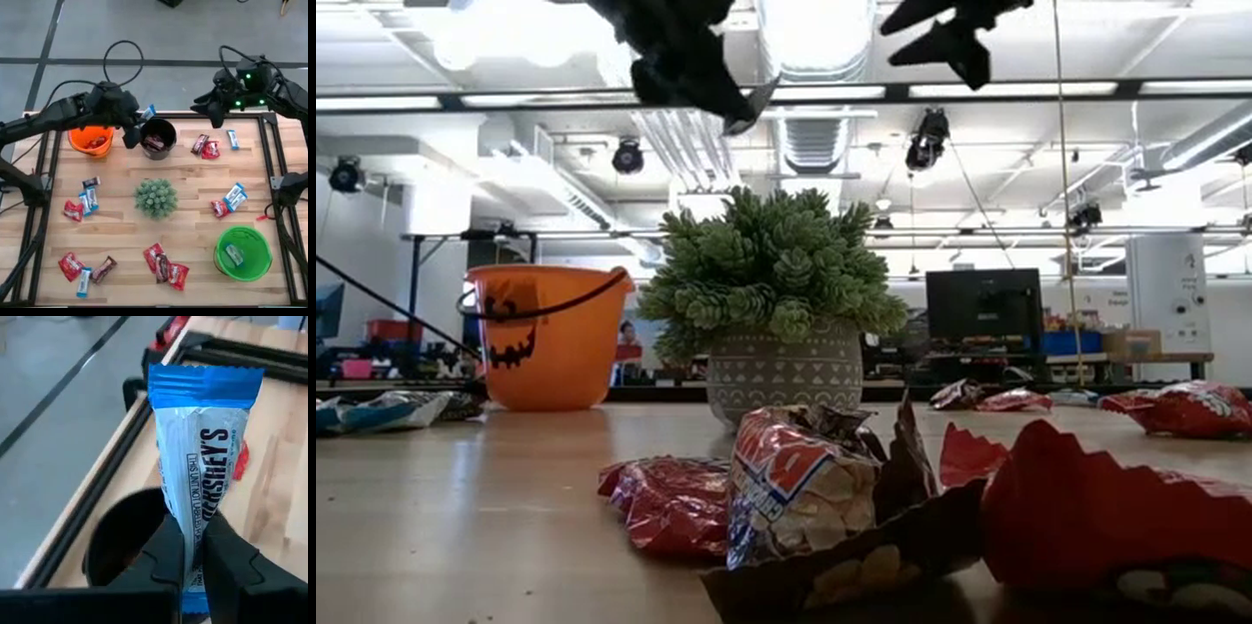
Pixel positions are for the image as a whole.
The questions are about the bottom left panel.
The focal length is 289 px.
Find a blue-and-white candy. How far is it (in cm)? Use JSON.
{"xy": [200, 457], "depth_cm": 9.0}
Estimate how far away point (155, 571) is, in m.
0.065
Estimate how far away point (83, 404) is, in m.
1.767
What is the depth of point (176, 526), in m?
0.095
